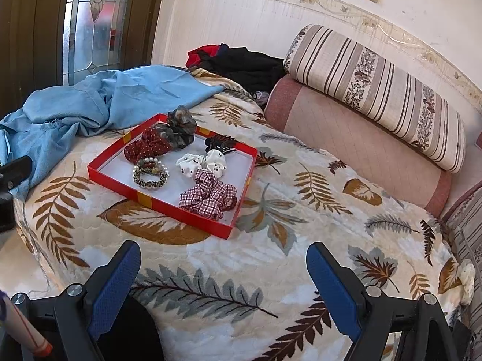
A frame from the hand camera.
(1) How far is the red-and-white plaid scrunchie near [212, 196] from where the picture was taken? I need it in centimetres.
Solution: 35.0 centimetres.
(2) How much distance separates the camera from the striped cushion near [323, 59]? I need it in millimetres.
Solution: 619 millimetres.
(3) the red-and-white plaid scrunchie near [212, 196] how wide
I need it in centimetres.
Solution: 7.0 centimetres.
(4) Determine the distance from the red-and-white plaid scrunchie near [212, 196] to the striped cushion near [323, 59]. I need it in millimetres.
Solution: 619 millimetres.
